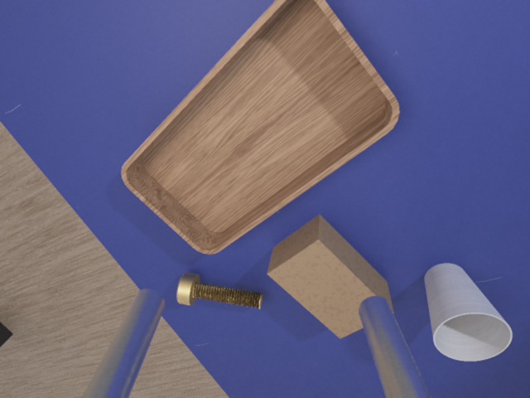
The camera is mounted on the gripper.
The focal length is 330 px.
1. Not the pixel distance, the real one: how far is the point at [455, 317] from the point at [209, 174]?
0.263 metres.
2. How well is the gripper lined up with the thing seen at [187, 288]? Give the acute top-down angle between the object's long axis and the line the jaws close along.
2°.
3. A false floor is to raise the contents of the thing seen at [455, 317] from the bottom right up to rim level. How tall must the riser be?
0.075 metres.
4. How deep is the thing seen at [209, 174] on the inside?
0.034 metres.
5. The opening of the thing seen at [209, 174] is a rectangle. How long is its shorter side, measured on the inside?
0.118 metres.
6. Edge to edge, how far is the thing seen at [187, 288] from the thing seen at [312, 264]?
0.050 metres.
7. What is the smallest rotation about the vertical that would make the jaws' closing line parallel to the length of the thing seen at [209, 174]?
44°.
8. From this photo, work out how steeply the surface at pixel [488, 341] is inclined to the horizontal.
82°.
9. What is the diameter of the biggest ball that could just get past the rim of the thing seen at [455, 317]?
0.060 metres.
